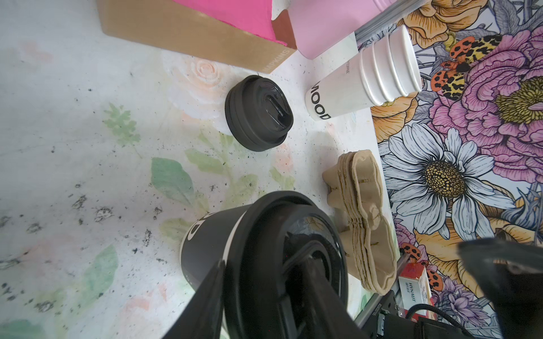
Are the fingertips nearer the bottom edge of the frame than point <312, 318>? no
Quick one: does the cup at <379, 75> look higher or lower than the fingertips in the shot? higher
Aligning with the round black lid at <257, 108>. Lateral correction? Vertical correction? 0.9 cm to the left / 4.4 cm up
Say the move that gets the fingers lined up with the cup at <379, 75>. 15.7 cm to the right / 7.2 cm up
